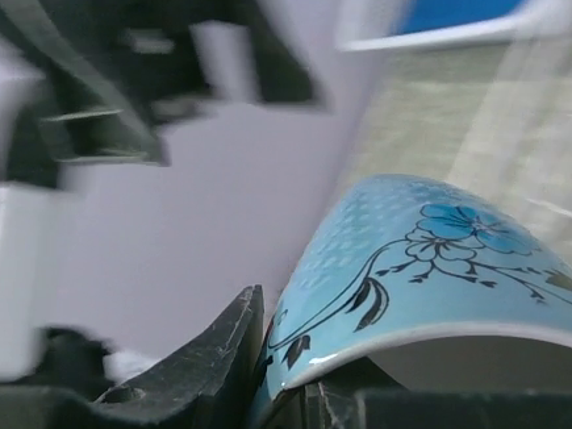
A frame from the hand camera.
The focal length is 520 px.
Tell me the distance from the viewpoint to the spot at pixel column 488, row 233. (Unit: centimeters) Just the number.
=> 11
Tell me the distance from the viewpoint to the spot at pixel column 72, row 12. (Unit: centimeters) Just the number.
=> 26
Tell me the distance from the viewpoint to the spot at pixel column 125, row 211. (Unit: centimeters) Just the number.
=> 76
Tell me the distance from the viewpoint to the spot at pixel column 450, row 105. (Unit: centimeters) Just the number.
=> 70
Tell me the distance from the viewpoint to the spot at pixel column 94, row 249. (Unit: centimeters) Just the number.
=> 76
